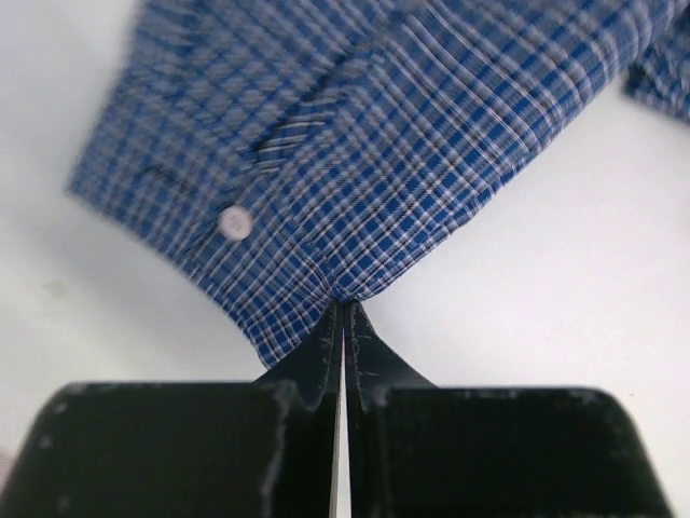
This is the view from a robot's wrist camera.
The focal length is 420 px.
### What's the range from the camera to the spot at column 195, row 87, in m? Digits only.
0.142

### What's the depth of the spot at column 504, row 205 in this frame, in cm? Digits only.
15.7

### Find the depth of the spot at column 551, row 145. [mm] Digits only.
148

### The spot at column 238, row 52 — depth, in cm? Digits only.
13.7

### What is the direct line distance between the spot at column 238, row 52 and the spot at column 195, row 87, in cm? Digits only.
1.9

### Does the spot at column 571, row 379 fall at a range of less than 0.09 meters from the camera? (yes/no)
no

